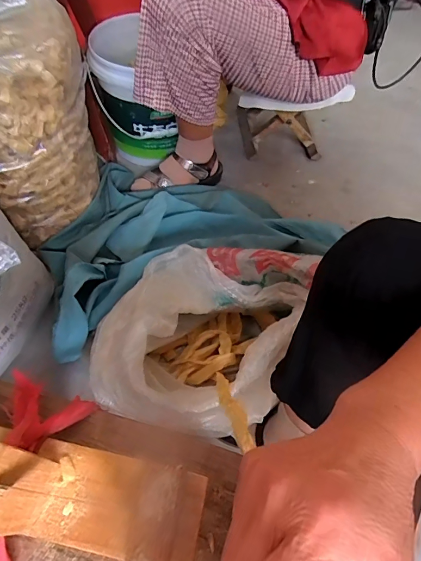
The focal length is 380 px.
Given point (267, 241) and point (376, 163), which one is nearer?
point (267, 241)

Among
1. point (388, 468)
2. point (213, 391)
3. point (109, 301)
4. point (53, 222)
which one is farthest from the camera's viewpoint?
point (53, 222)

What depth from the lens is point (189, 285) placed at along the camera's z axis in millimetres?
665

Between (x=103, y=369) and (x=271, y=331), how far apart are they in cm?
24.6

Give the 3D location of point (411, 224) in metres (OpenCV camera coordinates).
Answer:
(0.180, -0.050, 0.338)

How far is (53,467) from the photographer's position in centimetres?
25.8

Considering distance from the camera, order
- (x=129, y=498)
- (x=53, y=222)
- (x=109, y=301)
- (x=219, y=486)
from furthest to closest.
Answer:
(x=53, y=222), (x=109, y=301), (x=219, y=486), (x=129, y=498)

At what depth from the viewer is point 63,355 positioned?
24.59 inches

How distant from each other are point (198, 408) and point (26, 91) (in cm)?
53.8

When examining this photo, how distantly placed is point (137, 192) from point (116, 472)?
700 millimetres

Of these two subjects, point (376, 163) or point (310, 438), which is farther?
point (376, 163)

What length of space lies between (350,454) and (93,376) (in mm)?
409

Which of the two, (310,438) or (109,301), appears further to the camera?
(109,301)

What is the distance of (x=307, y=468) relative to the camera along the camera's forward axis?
182 mm

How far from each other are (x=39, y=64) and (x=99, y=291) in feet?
1.21

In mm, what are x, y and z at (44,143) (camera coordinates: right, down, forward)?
(-285, -236, 648)

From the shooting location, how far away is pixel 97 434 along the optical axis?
0.993 feet

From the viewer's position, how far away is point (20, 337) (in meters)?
0.62

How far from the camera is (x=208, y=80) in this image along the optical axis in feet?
2.27

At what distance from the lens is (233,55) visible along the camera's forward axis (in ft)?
2.26

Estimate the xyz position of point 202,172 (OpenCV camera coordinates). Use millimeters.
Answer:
(-19, -260, 904)

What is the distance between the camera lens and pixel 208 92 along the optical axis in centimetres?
71.5

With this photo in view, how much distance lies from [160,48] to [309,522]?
2.318 ft
